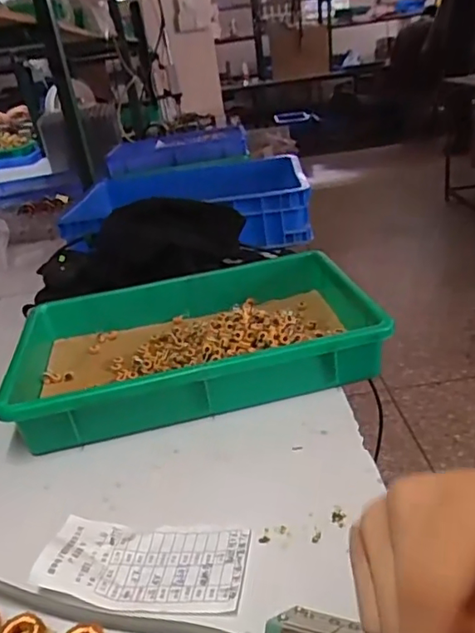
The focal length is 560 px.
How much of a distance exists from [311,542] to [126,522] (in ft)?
0.463

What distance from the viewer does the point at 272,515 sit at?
1.329 feet

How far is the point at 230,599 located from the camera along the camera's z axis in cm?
34.4

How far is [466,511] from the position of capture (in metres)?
0.202

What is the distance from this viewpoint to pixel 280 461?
463 millimetres

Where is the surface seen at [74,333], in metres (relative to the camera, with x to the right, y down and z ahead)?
(-0.208, 0.022, 0.723)

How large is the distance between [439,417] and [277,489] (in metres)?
1.328

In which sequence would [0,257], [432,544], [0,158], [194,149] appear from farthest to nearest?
[0,158] → [194,149] → [0,257] → [432,544]

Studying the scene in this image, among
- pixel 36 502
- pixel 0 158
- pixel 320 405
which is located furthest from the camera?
pixel 0 158

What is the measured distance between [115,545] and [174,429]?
13.7 cm

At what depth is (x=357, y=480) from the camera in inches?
16.68

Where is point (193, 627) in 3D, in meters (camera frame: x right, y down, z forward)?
(-0.026, 0.182, 0.322)

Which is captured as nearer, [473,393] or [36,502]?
[36,502]

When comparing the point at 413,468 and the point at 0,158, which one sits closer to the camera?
the point at 413,468

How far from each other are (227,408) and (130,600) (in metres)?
0.206

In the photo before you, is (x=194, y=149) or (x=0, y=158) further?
(x=0, y=158)

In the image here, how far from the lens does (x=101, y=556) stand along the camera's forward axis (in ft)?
1.283

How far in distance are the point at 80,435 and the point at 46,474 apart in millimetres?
45

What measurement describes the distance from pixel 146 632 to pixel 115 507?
12.0cm

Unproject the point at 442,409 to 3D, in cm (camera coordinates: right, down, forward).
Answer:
(61.0, 27.6, 165.6)

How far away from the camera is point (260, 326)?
1.884 ft

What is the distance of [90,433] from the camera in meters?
0.520

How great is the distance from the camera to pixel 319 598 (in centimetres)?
33.8
